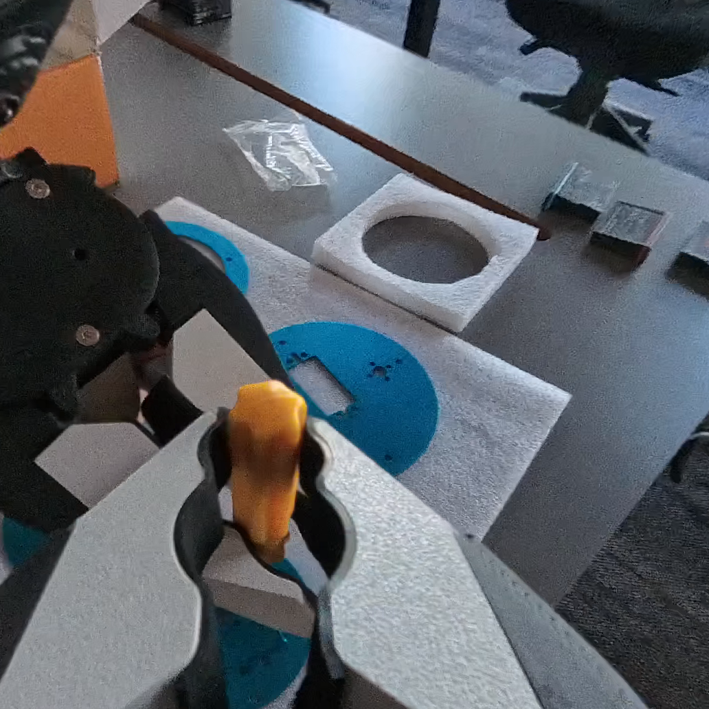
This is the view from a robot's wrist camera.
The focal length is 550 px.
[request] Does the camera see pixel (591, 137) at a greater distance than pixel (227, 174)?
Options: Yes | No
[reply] Yes
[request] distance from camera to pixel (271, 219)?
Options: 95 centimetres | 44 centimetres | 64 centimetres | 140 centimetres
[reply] 44 centimetres
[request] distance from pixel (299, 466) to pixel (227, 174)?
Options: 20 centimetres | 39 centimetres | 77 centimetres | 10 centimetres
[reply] 39 centimetres
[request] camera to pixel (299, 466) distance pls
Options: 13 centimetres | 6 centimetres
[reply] 13 centimetres
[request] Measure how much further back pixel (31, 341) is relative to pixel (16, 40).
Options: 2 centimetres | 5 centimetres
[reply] 5 centimetres
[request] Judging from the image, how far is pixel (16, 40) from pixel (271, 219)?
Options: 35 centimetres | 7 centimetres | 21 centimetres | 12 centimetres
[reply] 35 centimetres
